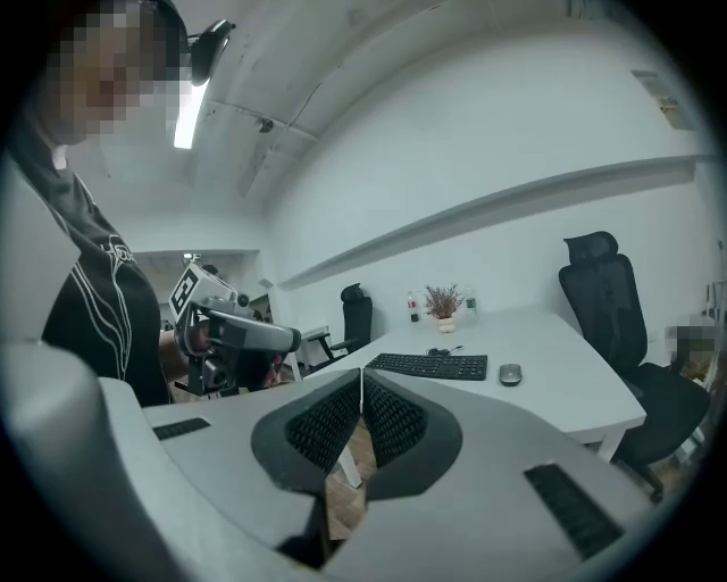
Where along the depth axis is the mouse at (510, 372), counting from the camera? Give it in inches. 14.1in
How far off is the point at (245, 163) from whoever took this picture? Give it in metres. 1.951m
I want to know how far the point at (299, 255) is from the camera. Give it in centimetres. 215.3cm
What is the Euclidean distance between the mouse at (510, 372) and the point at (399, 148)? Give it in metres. 1.552m
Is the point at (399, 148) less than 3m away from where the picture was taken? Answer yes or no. yes
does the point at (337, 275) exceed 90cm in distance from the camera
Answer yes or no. yes
